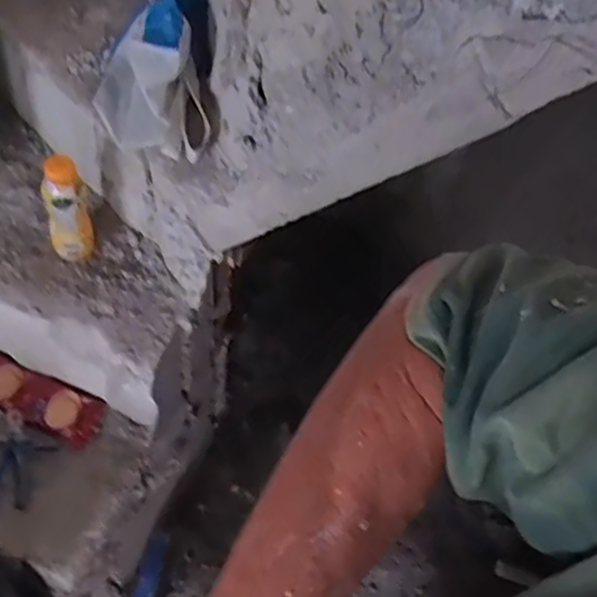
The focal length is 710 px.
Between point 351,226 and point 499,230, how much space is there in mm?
342

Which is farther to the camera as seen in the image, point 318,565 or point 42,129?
point 42,129

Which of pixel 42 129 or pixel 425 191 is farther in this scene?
pixel 425 191

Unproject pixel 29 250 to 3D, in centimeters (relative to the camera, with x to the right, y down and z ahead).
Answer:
(-40.3, -7.1, 106.6)

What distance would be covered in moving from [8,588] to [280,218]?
61.3cm

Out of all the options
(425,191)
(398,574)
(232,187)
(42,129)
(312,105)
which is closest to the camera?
(312,105)

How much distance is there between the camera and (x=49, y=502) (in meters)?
1.018

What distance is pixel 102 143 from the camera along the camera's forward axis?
1.054 meters

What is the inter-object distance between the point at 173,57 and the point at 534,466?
2.729ft

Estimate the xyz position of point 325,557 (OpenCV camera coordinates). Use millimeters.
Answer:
(11, 110, 293)

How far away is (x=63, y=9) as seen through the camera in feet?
3.827

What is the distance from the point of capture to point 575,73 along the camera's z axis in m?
0.650

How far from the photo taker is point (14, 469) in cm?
101.8

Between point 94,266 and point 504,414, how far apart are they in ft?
2.940

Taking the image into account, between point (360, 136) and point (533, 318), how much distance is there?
0.545 m

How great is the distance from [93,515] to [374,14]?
0.764 meters

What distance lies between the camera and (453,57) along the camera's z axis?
682 millimetres

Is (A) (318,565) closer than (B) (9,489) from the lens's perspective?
Yes

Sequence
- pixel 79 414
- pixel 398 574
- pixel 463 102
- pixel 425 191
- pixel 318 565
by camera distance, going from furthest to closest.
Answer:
pixel 425 191 > pixel 398 574 > pixel 79 414 > pixel 463 102 > pixel 318 565

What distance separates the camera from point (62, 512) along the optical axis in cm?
101.6

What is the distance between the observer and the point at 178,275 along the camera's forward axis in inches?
42.03

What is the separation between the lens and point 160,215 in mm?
1035

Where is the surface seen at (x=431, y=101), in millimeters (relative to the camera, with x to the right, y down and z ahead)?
(133, -197, 725)
